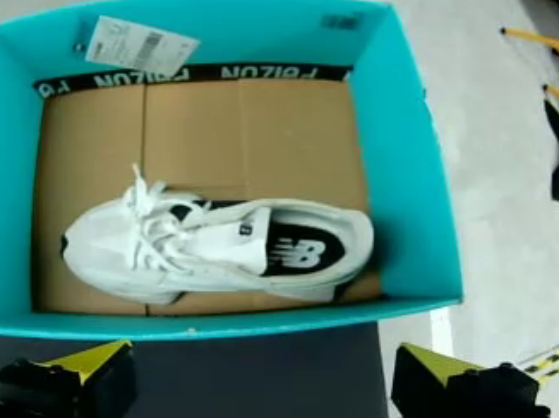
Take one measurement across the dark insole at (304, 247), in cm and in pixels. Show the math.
Physical size ≈ 4.0 cm
Edge pixels: (303, 273), (306, 227)
Size in the image = √((306 - 303)² + (273 - 227)²) = 46 px
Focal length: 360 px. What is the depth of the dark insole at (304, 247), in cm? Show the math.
Distance = focal length × physical size / size in the image = 360 × 4.0 / 46 = 31.3 cm
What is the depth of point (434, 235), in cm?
27.6
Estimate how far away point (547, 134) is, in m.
1.446
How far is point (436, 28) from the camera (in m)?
1.490
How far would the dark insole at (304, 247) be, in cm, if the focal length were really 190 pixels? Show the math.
Distance = focal length × physical size / size in the image = 190 × 4.0 / 46 = 16.5 cm
